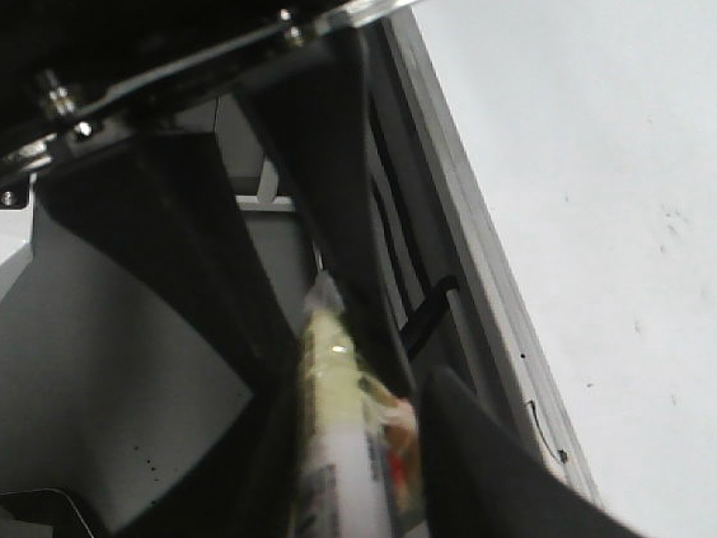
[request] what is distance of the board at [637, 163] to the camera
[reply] Estimated at 34.8 centimetres.
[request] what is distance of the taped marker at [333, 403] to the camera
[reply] Estimated at 10.1 centimetres.
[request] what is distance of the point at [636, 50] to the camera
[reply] Estimated at 37.6 centimetres.
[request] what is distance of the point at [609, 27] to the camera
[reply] Estimated at 39.2 centimetres.
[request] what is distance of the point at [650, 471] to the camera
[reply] Estimated at 28.7 centimetres.
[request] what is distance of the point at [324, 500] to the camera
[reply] Estimated at 8.5 centimetres.
